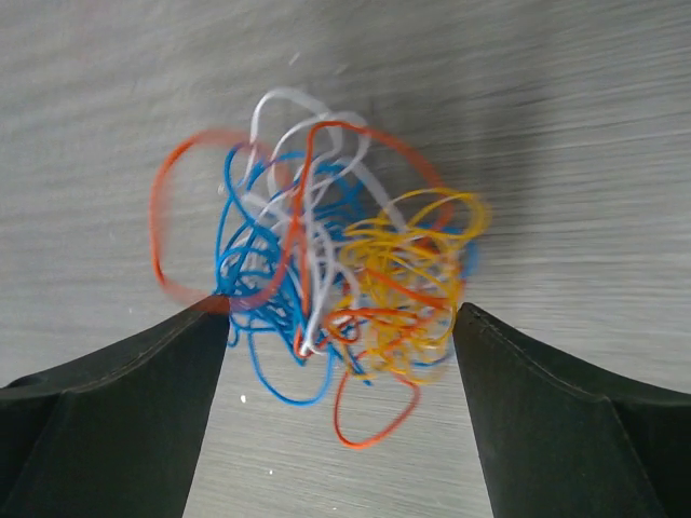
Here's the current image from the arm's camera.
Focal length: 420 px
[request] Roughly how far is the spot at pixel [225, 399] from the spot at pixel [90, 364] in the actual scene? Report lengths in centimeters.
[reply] About 20.8 centimeters
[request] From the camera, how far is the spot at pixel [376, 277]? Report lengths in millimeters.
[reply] About 161 millimeters
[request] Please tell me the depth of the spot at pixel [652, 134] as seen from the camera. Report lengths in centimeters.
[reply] About 14.3 centimeters
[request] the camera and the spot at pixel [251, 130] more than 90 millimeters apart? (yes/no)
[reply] Yes
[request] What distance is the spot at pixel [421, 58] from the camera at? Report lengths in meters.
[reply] About 0.161 meters
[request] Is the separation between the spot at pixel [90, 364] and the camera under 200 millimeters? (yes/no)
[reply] Yes
